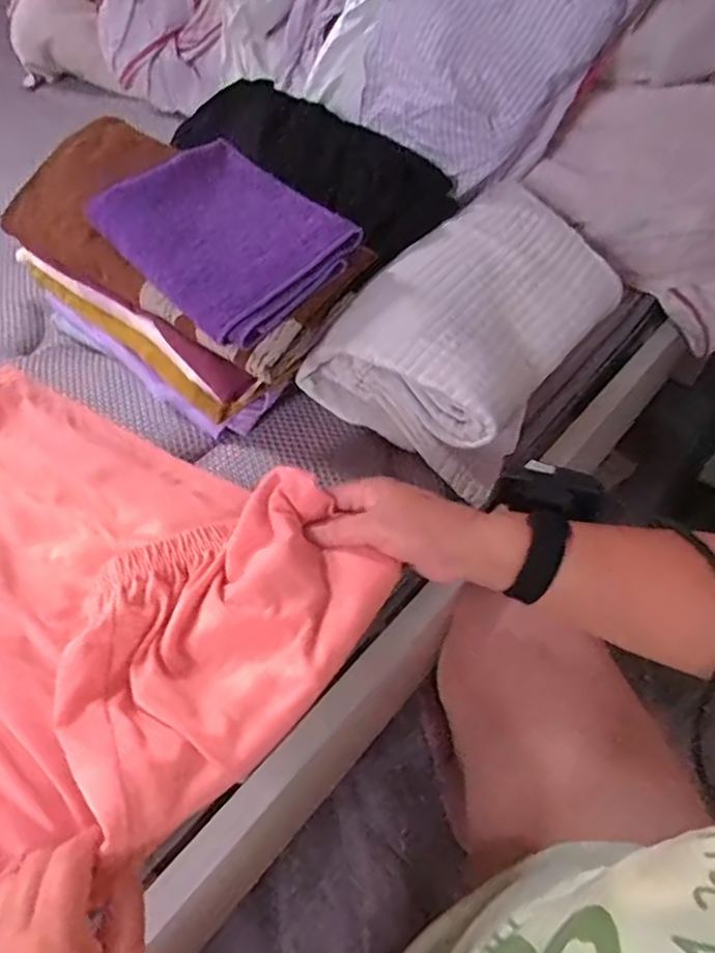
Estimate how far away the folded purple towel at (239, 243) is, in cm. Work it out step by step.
Edges: (134, 172), (287, 315)
Physical span ≈ 16.1 cm
Span in the image = √((287 − 134)² + (315 − 172)²) = 209 px
Focal length ≈ 630 px
Distance = focal length × physical span / span in the image = 630 × 16.1 / 209 = 48.5 cm
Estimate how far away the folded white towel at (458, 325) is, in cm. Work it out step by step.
Edges: (546, 206), (387, 440)
Physical span ≈ 25.3 cm
Span in the image = √((546 − 387)² + (440 − 206)²) = 283 px
Distance = focal length × physical span / span in the image = 630 × 25.3 / 283 = 56.3 cm
